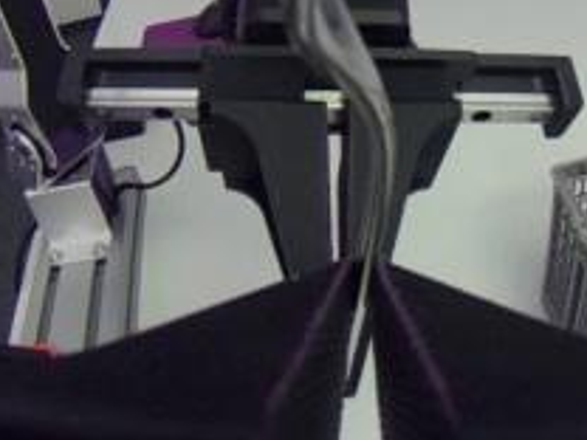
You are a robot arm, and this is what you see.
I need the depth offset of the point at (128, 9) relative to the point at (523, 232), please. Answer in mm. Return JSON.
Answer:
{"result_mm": 507}
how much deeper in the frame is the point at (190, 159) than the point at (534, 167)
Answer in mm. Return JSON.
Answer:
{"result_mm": 95}
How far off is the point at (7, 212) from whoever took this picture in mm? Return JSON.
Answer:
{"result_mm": 1858}
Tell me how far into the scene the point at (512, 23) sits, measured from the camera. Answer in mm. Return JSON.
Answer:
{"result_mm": 763}
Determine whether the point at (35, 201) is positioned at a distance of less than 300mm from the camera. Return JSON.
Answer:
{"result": false}
